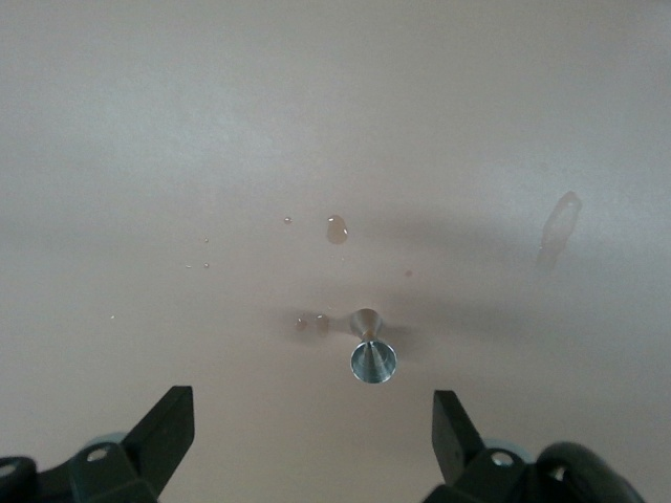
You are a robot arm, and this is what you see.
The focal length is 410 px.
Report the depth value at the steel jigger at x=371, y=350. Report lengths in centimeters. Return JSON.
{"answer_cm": 43.6}
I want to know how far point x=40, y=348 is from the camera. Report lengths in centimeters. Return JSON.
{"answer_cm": 53.7}
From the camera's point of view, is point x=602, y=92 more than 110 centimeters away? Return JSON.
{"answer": false}
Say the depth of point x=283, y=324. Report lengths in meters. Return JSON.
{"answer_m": 0.533}
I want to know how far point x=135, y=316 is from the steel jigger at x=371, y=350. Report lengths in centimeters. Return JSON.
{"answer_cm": 31.6}
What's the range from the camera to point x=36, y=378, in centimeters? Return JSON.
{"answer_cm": 54.5}
